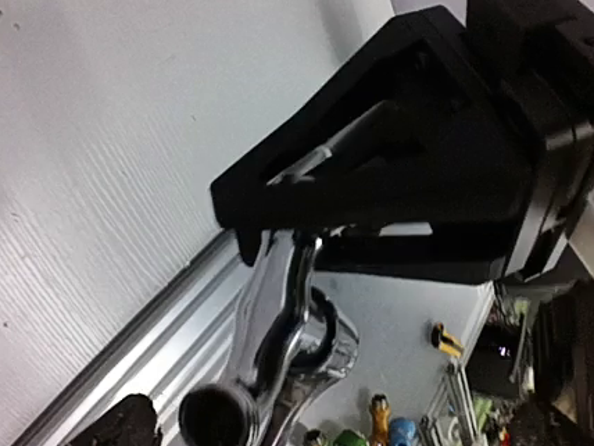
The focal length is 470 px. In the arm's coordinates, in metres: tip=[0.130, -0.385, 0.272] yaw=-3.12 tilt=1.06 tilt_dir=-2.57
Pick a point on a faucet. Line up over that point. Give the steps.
Faucet: pixel (296, 345)
Going straight down, the gripper lands at: (261, 395)
Error right in the picture ≈ 0.014 m
Error up in the picture ≈ 0.010 m
Picture right, in the arm's axes = (cos(yaw), sin(yaw)) = (cos(-3.12), sin(-3.12)) = (-1.000, -0.022)
Picture up, in the arm's axes = (-sin(yaw), cos(yaw)) = (0.022, -1.000)
Move = error right × picture right + error up × picture up = 0.014 × (-1.000, -0.022) + 0.010 × (0.022, -1.000) = (-0.014, -0.010) m
Goal = tip + move = (0.130, -0.385) + (-0.014, -0.010) = (0.116, -0.395) m
Distance to move = √((-0.014)² + (-0.010)²) = 0.017 m
Lined up before moving (within 0.02 m)? 0.017 < 0.02, so yes
